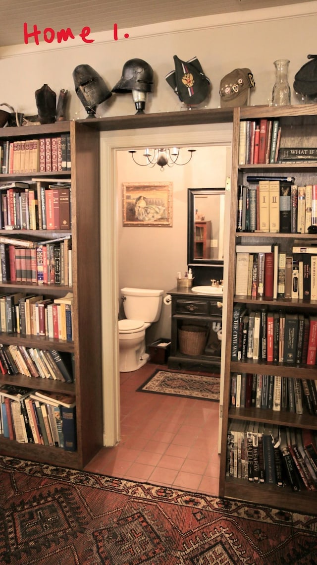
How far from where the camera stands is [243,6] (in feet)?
7.10

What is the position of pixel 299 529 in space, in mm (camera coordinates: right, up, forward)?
(728, -1271, 2084)

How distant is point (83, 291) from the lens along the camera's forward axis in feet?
8.13

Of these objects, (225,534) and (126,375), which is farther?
(126,375)

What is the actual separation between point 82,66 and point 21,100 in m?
0.62

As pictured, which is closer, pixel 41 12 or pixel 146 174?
pixel 41 12

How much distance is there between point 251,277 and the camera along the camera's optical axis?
7.32ft

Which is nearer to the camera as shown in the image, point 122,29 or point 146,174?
point 122,29

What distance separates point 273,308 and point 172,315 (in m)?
1.97

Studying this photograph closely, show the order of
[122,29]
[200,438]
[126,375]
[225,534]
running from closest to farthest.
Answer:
[225,534]
[122,29]
[200,438]
[126,375]

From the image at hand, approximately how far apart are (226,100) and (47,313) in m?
1.66

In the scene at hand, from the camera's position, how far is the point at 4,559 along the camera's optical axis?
1896 millimetres

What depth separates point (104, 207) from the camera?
2.63m

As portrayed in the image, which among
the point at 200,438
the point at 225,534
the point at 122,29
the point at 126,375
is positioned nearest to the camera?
the point at 225,534

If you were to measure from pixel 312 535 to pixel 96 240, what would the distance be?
2.03 meters

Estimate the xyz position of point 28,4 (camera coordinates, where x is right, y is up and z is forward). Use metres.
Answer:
(-0.71, 1.52, 2.21)

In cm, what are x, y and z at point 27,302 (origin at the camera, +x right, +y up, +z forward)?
(-86, -13, 265)

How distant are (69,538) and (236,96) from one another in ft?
8.02

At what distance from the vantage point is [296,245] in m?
2.25

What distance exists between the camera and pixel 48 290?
283 centimetres

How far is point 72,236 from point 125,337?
6.17ft

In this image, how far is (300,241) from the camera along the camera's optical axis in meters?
2.26

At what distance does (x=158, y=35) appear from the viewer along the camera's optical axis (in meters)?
2.40
